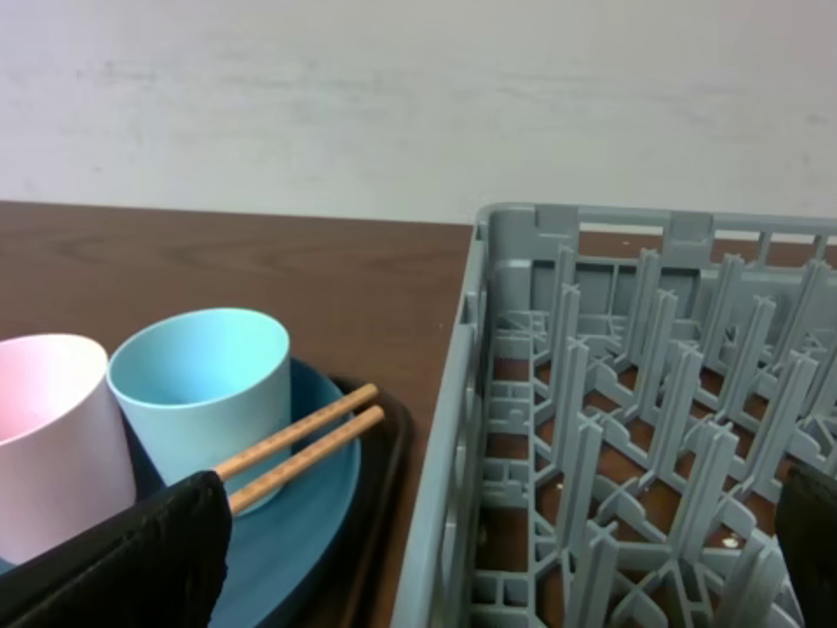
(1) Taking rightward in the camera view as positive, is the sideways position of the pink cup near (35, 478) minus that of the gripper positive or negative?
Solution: negative
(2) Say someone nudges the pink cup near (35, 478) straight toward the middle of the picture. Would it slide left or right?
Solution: right
